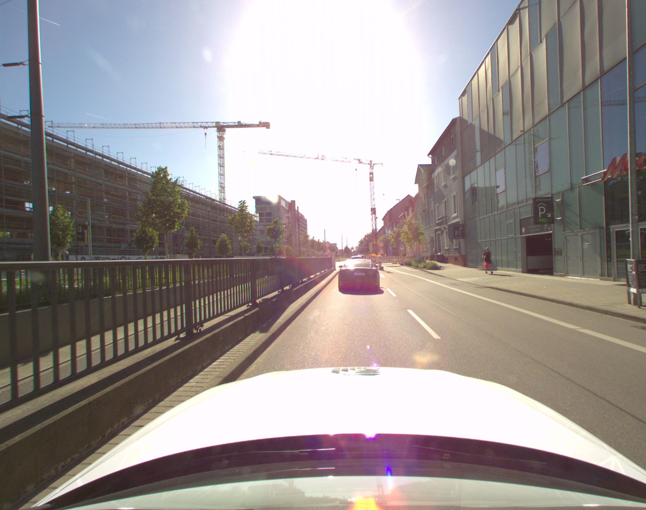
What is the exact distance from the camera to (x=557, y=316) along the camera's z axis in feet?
22.4

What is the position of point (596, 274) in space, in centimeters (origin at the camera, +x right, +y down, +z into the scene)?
(1293, 89, 1259)

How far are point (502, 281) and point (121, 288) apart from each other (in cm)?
1675

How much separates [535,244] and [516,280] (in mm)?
17355

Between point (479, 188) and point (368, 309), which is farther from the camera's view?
point (479, 188)

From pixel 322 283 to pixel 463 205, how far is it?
20.9 meters

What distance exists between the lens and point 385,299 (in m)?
10.3

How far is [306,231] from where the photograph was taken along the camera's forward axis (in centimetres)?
5437

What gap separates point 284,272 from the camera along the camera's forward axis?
912cm

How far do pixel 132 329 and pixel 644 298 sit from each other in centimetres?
1229

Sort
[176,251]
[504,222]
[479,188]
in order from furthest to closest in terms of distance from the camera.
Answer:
[176,251], [479,188], [504,222]

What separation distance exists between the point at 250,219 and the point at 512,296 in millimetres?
20146

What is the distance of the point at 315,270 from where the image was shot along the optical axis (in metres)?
15.9

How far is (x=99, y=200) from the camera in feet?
185

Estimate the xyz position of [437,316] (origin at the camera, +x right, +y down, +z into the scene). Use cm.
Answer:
(296, 157, 729)

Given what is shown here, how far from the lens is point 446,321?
21.9 feet

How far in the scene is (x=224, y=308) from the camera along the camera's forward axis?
5016 mm

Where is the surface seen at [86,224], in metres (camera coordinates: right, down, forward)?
(-11.51, -1.47, 15.66)

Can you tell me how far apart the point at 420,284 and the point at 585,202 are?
891 cm

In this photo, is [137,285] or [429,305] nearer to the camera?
[137,285]

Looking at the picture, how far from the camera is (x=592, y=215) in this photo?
1279 centimetres

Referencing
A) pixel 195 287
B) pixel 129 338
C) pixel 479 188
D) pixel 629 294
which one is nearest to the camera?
pixel 129 338

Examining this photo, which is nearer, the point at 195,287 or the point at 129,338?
the point at 129,338
